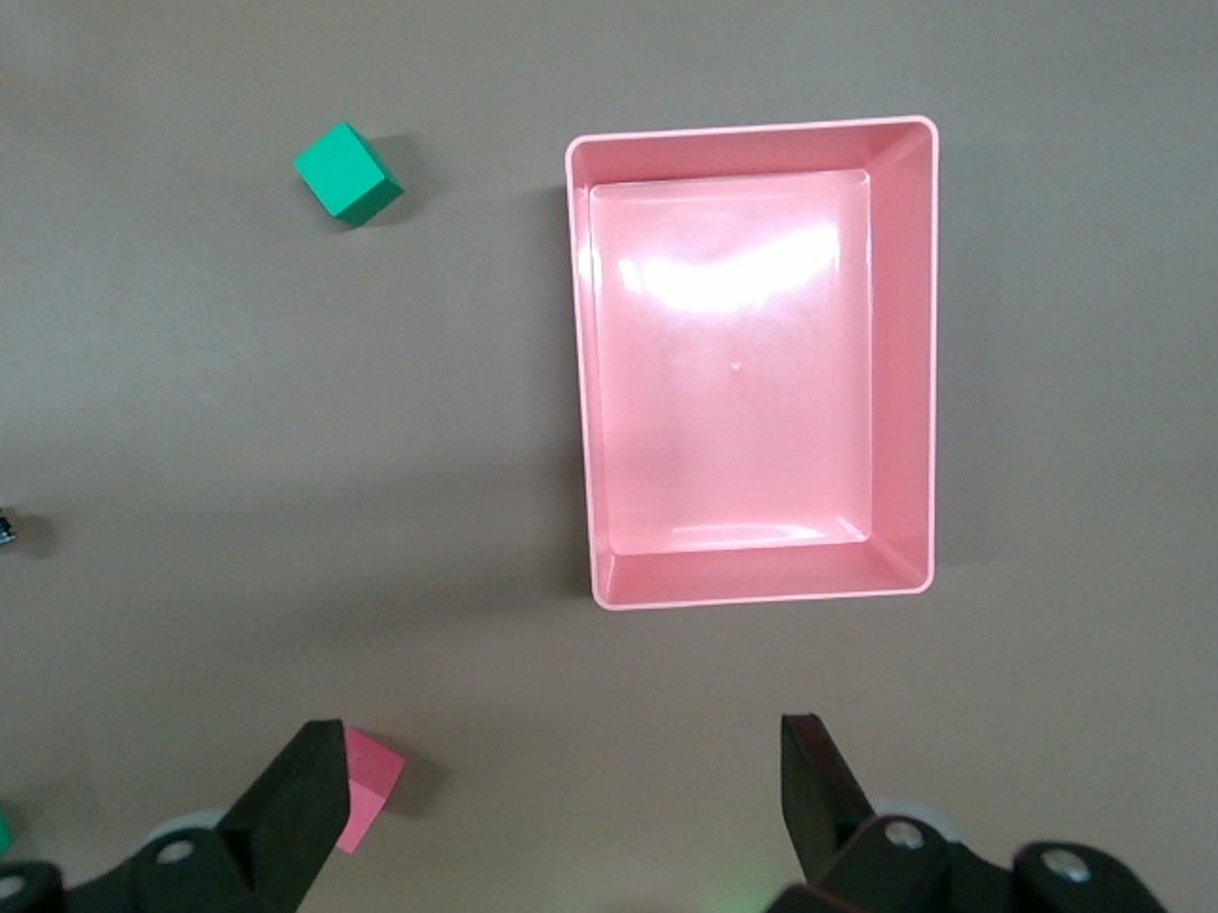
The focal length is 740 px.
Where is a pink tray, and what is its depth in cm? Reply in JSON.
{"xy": [754, 261], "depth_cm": 57.6}
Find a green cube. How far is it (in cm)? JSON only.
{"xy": [345, 172], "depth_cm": 52.6}
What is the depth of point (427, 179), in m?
0.57
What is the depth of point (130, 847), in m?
0.68
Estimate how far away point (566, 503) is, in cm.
61.3
